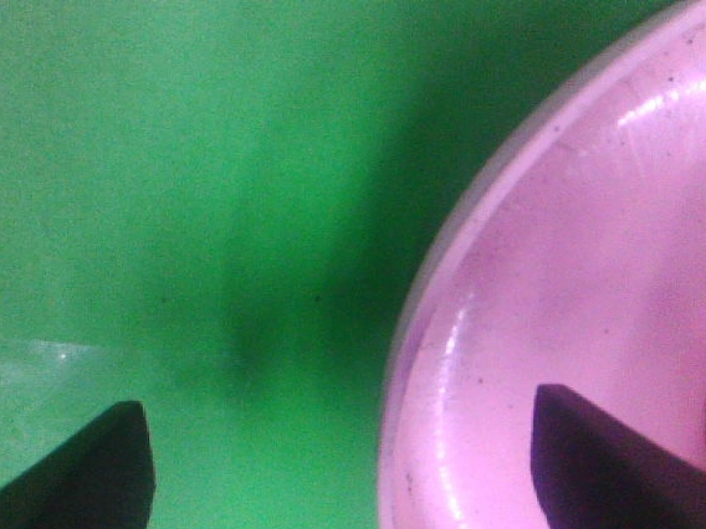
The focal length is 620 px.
- How would you describe where the pink plate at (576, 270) is, relative to the fingers, on all three gripper axes in cm? Roughly is fine.
- 6 centimeters to the right, 2 centimeters up, 3 centimeters forward
